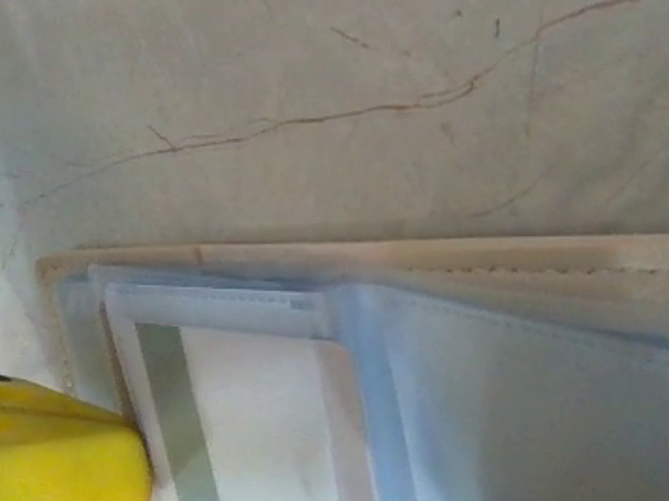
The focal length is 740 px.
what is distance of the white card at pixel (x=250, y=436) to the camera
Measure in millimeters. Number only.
123
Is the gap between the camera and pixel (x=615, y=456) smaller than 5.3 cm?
no
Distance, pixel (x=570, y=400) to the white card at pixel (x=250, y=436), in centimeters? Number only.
6
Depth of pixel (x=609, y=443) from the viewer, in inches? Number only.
3
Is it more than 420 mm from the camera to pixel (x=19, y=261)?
no
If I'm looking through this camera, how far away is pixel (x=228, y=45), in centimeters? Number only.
11
